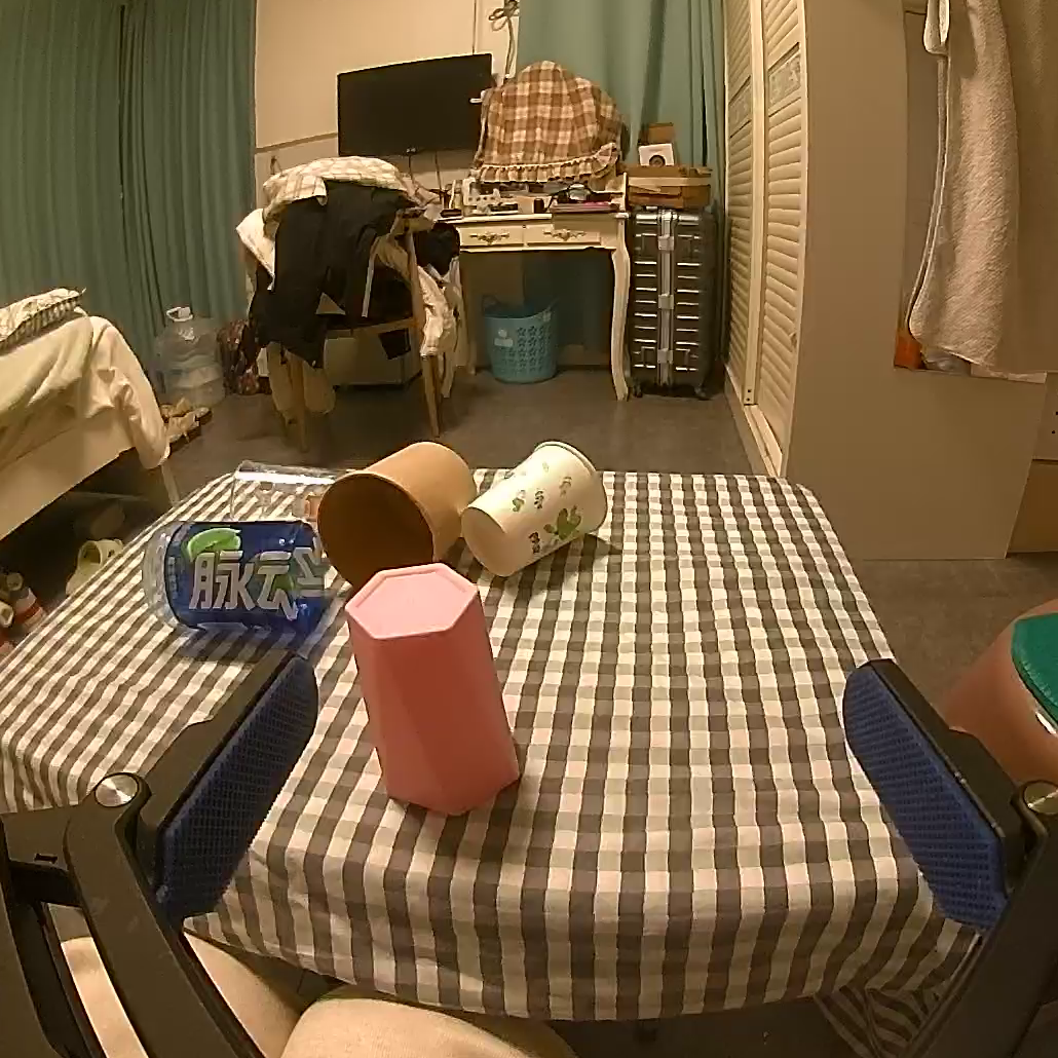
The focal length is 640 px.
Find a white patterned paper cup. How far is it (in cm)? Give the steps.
Position in the image: (535, 505)
Edge pixels: (475, 559), (594, 466)
Apparent span = sqrt((594 - 475)^2 + (559 - 466)^2) = 151 px
Real span ≈ 10.2 cm
Distance from the camera = focal length * real span / apparent span = 640 * 10.2 / 151 = 43.2 cm
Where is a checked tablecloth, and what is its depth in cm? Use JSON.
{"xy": [686, 709], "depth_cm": 30.1}
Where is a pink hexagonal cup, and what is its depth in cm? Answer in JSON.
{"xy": [430, 687], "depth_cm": 22.3}
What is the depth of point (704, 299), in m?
2.258
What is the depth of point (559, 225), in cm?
220.0
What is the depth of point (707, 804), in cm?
24.6
